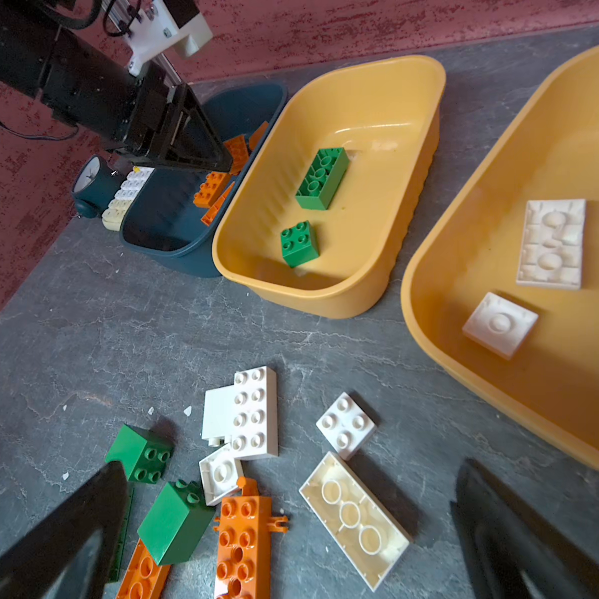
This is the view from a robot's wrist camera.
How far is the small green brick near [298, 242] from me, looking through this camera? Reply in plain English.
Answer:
Looking through the camera, the small green brick near [298, 242] is about 12.7 in away.
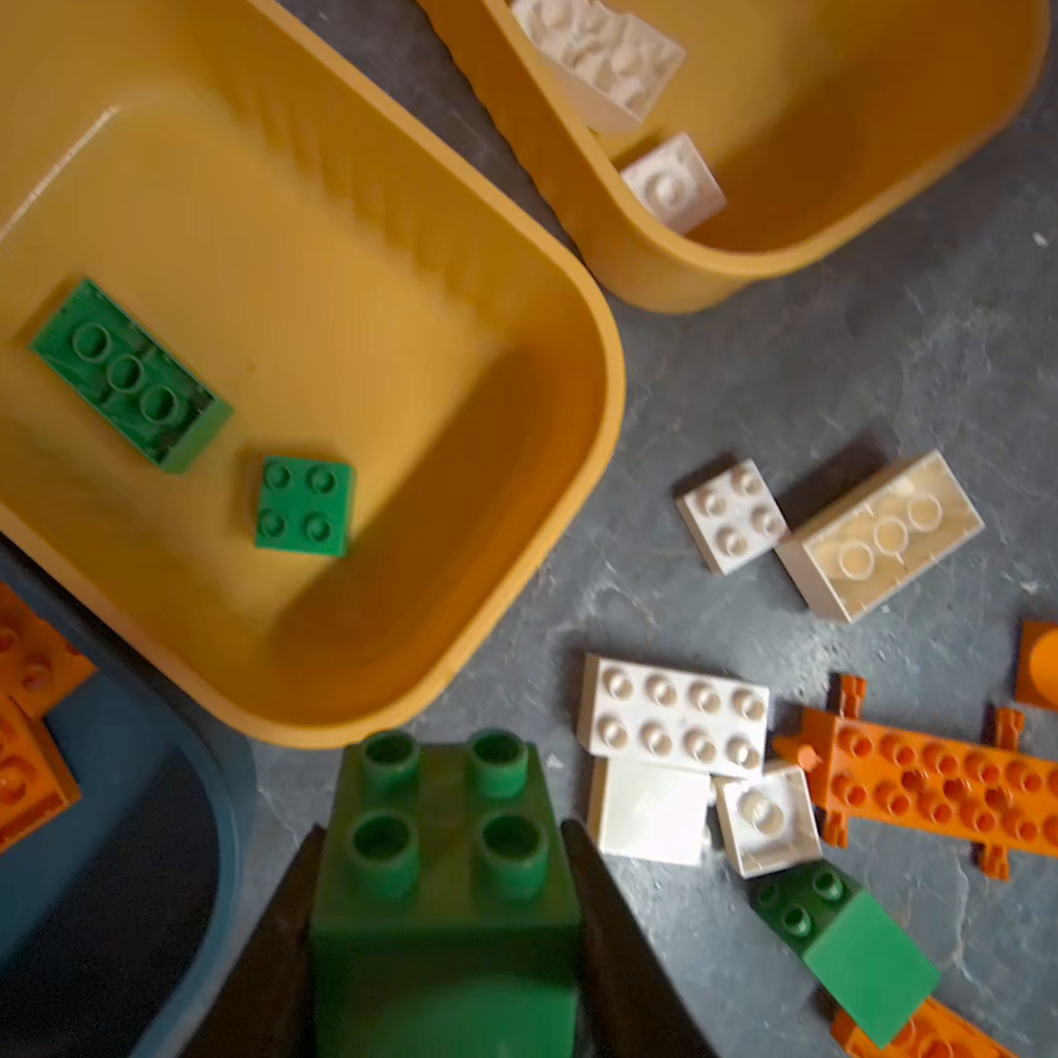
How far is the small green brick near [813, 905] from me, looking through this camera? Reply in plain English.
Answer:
Looking through the camera, the small green brick near [813, 905] is about 8.5 in away.
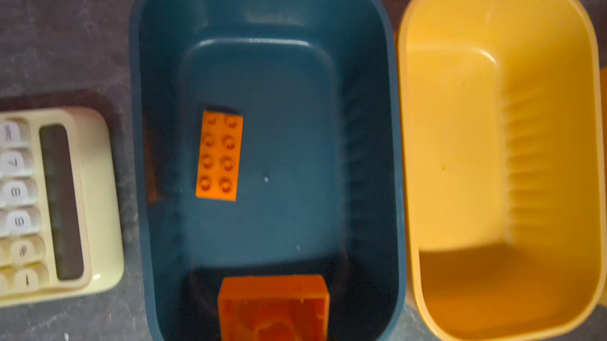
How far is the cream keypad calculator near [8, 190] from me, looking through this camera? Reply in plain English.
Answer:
Looking through the camera, the cream keypad calculator near [8, 190] is about 6.9 in away.
